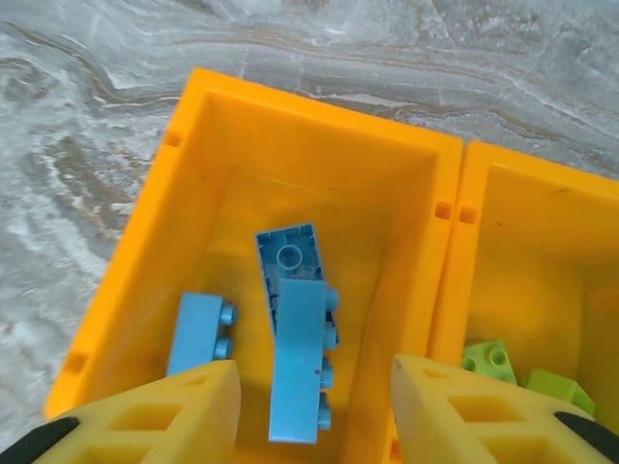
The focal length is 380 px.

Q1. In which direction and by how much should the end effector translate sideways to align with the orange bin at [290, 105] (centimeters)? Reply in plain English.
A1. The left-right offset of the orange bin at [290, 105] with respect to the end effector is 0.9 cm to the left.

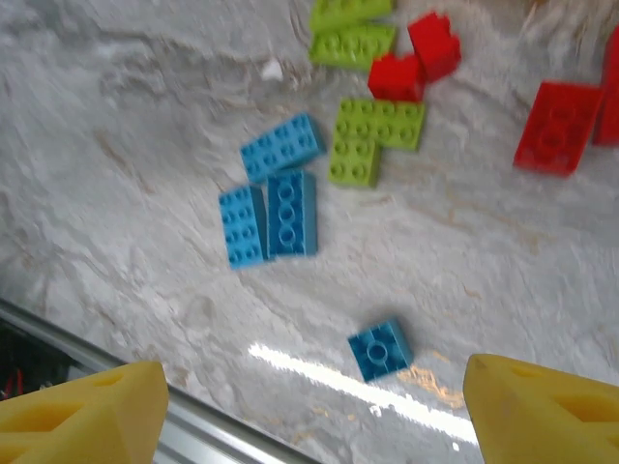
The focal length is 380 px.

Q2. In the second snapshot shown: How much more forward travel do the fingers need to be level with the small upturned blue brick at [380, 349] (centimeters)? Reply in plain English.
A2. The forward offset of the small upturned blue brick at [380, 349] from the gripper's fingertips along the approach axis is 12.1 cm.

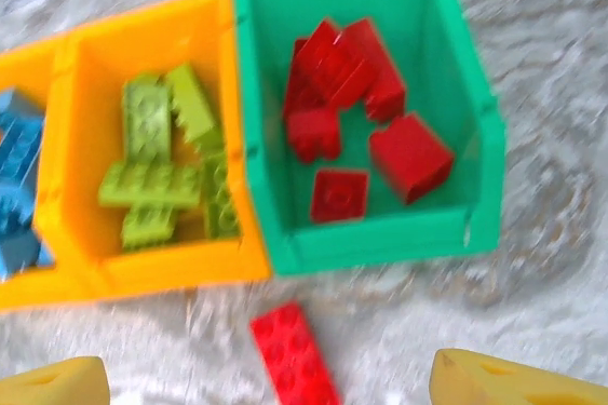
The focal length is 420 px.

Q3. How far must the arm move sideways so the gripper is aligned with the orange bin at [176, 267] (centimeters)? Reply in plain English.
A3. The lateral move that lines the hand up with the orange bin at [176, 267] is 5.2 cm to the left.

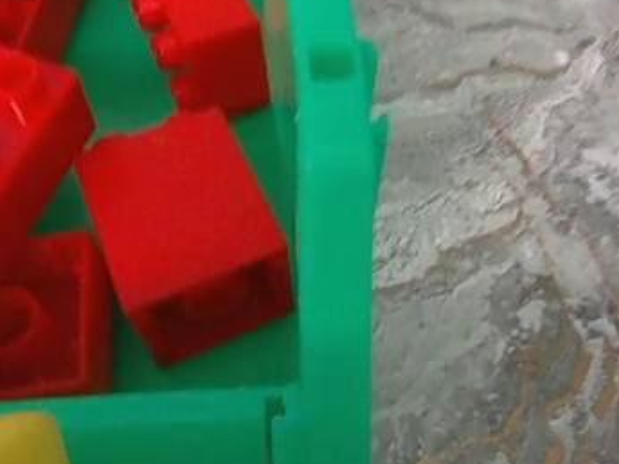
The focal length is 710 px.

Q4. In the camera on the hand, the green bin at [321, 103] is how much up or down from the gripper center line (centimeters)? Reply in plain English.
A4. Relative to where the jaws point in the wrist view, the green bin at [321, 103] is 3.9 cm up.

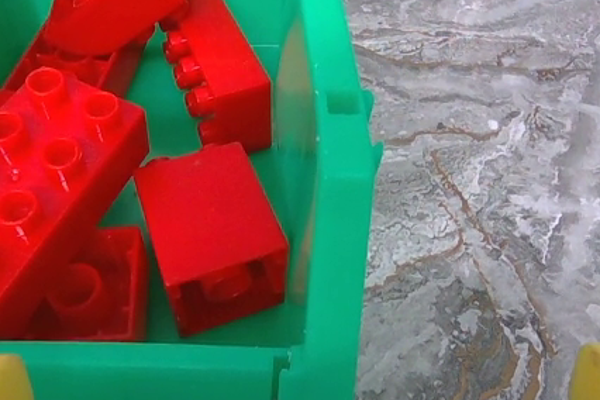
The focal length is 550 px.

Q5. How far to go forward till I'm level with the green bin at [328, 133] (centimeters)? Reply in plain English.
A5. The along-axis distance from the fingertips to the green bin at [328, 133] works out to 2.7 cm.

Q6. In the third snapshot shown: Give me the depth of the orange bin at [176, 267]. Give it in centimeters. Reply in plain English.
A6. The depth of the orange bin at [176, 267] is 25.1 cm.

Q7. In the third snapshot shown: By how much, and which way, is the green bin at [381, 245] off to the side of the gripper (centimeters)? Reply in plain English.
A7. Taken left-right from the claw, the green bin at [381, 245] is located 6.3 cm to the right.

